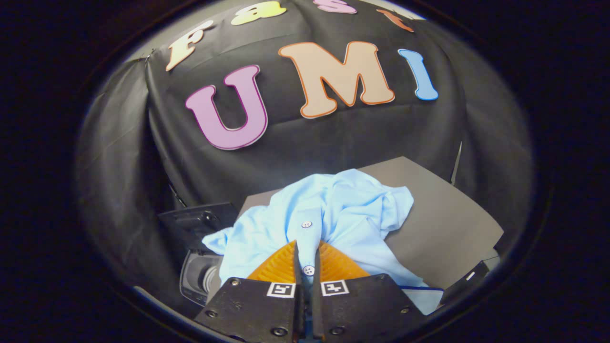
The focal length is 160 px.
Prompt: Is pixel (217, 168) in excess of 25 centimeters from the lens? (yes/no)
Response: Yes

